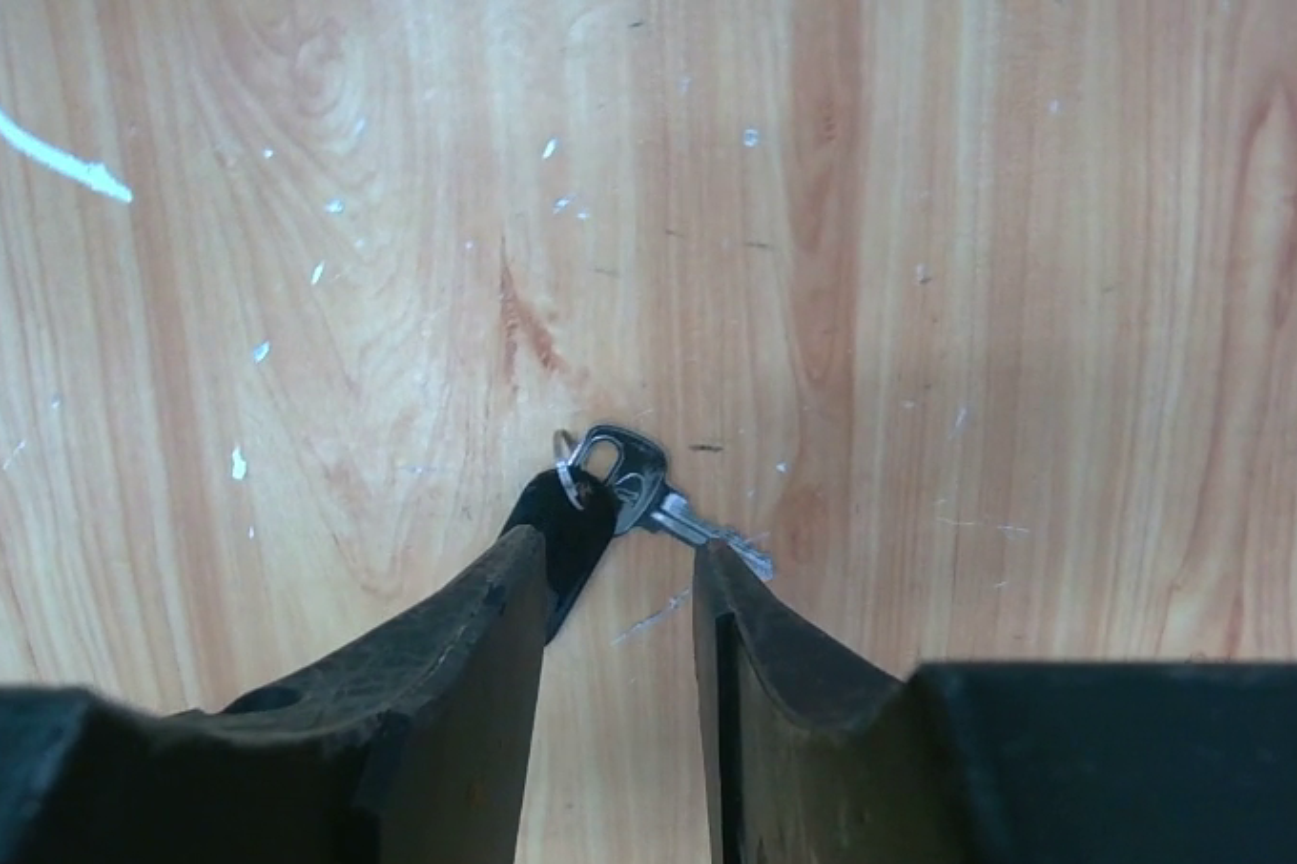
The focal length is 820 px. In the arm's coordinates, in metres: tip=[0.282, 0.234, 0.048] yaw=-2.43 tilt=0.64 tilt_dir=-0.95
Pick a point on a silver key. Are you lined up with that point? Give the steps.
Silver key: at (655, 510)
Where the gripper would land, going straight down: (615, 498)
Gap right in the image: about 0.009 m
Gap up in the image: about -0.004 m
Image right, in the arm's axes = (cos(yaw), sin(yaw)) = (cos(-2.43), sin(-2.43)) = (-0.757, -0.653)
Image up, in the arm's axes = (-sin(yaw), cos(yaw)) = (0.653, -0.757)
Move = gap right * image right + gap up * image up = 0.009 * (-0.757, -0.653) + (-0.004) * (0.653, -0.757) = (-0.009, -0.003) m
Target = tip + move = (0.282, 0.234) + (-0.009, -0.003) = (0.273, 0.231) m
Distance to move = sqrt((-0.009)^2 + (-0.003)^2) = 0.009 m
Lined up (within 0.02 m)? 0.009 < 0.02, so yes
